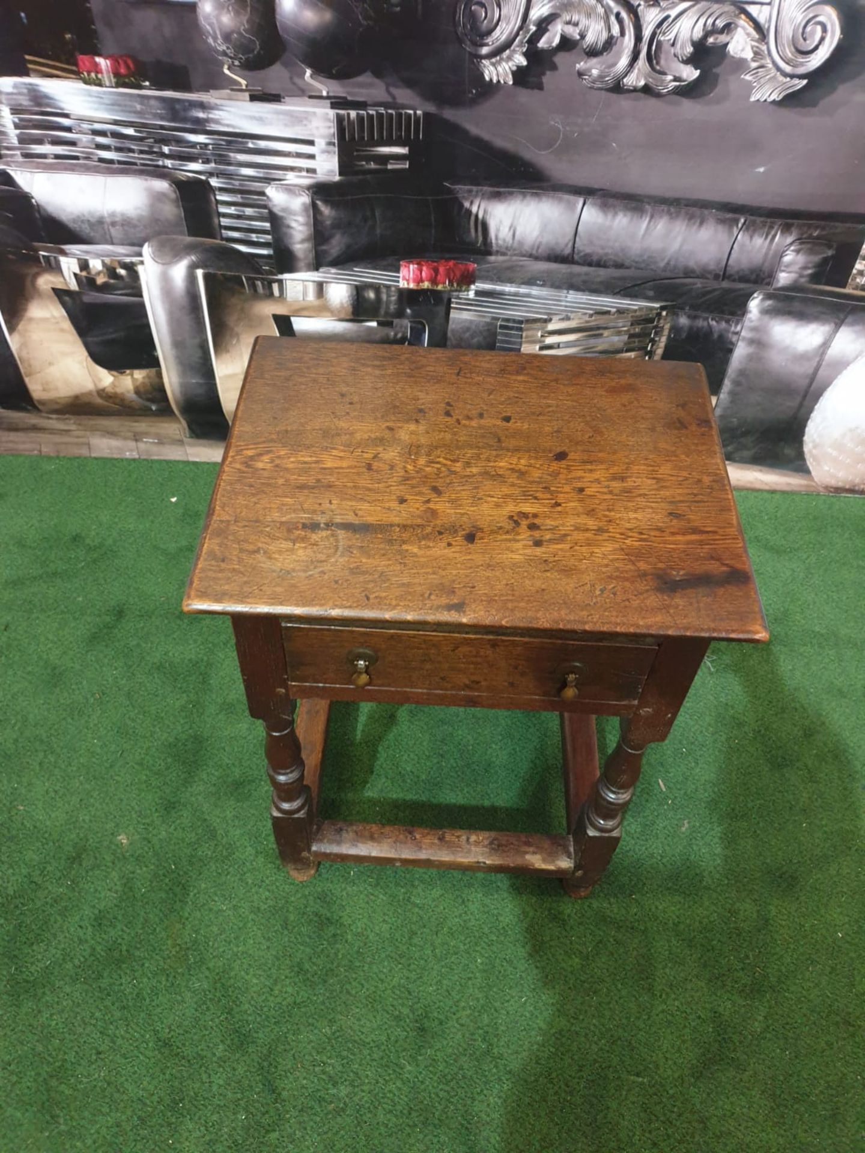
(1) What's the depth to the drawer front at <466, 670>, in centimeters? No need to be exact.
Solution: 110cm, roughly.
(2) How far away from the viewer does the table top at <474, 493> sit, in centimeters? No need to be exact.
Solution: About 113cm.
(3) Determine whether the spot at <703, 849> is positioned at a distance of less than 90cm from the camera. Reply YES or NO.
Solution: NO
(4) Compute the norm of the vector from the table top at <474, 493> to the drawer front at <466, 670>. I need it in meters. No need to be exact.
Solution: Just about 0.22m.
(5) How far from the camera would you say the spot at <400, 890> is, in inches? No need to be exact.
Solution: Around 55in.
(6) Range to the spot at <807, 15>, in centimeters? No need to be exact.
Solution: Looks like 149cm.
